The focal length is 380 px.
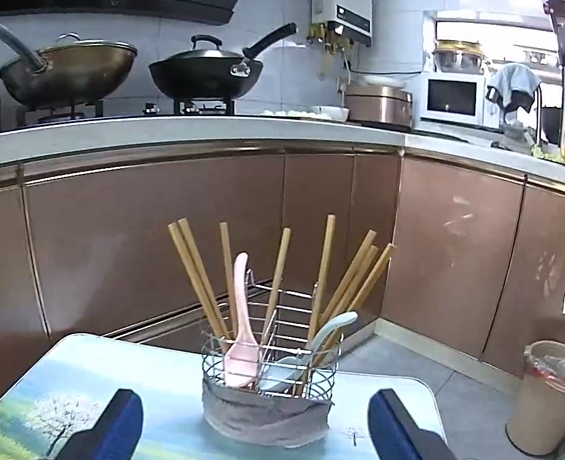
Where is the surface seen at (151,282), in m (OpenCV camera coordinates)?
(-0.243, 0.094, 0.671)

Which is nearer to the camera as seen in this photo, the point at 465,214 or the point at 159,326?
the point at 159,326

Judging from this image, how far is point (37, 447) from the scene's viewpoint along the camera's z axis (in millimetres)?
318

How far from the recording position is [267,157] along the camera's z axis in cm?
82.1

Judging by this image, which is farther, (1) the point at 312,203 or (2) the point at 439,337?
(2) the point at 439,337

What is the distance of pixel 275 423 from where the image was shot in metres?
0.351

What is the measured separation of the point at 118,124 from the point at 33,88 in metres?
0.284

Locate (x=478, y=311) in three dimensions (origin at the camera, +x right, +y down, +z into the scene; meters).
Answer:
(0.674, 0.251, 1.149)

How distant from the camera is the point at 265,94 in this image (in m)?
1.509

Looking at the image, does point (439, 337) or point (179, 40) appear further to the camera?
point (439, 337)

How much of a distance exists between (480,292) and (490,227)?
221 mm

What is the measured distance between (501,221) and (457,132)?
697 mm

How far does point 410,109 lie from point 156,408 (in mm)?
1619

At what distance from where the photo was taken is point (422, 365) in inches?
50.51

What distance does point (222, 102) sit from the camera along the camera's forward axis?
1.048 m

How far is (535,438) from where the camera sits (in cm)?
79.8

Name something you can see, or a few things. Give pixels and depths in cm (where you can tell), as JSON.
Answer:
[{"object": "grey tiled floor", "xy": [465, 387], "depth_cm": 113.9}, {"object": "white microwave", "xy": [450, 100], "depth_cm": 158.1}, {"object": "L-shaped pale countertop", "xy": [150, 134], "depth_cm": 60.0}, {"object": "bright window", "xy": [490, 38]}, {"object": "beige waste bin", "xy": [555, 397], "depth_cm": 74.8}]

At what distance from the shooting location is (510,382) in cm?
107.5
